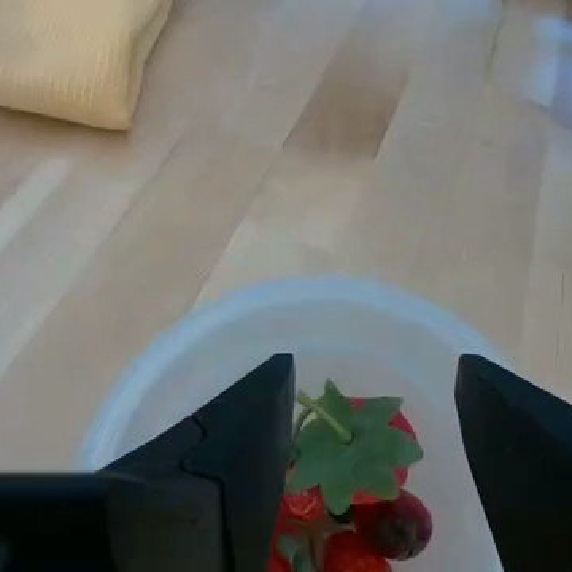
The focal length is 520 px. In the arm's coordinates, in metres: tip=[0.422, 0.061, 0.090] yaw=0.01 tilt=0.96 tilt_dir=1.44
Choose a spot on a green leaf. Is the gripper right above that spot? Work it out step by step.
Green leaf: at (348, 453)
Where the gripper would land: (344, 429)
Error right in the image ≈ 0.002 m
Error up in the image ≈ -0.006 m
Image right, in the arm's axes = (cos(yaw), sin(yaw)) = (cos(0.01), sin(0.01)) = (1.000, 0.010)
Image up, in the arm's axes = (-sin(yaw), cos(yaw)) = (-0.010, 1.000)
Move = error right × image right + error up × image up = 0.002 × (1.000, 0.010) + (-0.006) × (-0.010, 1.000) = (0.002, -0.006) m
New position = tip + move = (0.422, 0.061) + (0.002, -0.006) = (0.424, 0.055) m
Distance to move = √(0.002² + (-0.006)²) = 0.006 m
Lined up (within 0.02 m)? 0.006 < 0.02, so yes
